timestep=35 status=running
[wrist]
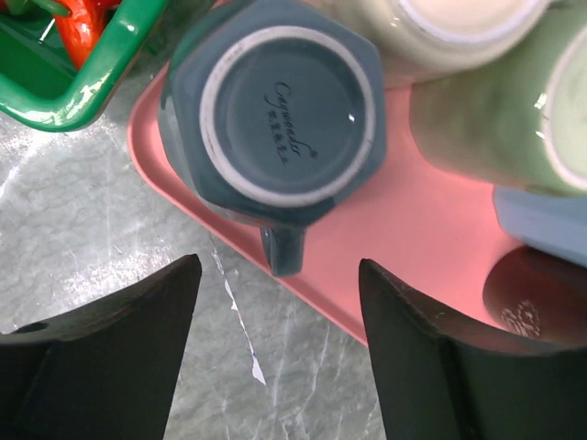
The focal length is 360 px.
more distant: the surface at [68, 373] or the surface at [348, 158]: surface at [348, 158]
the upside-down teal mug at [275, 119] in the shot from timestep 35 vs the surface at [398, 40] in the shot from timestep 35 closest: upside-down teal mug at [275, 119] in the shot from timestep 35
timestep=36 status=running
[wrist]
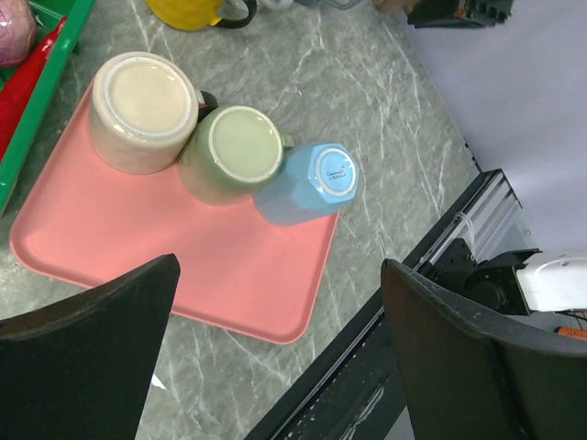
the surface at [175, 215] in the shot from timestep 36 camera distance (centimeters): 37.4
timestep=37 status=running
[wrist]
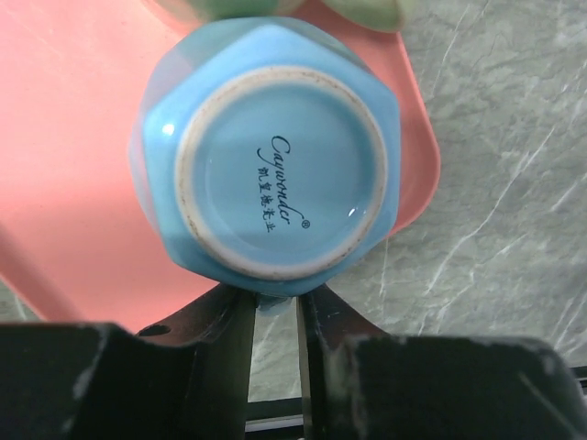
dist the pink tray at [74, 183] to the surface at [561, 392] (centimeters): 19.2
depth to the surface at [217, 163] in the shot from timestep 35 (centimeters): 9.5
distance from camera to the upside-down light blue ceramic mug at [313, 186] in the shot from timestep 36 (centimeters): 33.3
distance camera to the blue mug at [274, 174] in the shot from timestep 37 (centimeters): 9.1
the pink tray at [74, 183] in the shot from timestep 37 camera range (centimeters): 17.0
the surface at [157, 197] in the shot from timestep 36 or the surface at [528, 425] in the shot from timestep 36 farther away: surface at [157, 197] in the shot from timestep 36
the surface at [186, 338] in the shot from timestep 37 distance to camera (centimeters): 6.9
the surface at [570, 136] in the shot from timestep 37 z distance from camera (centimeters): 22.9
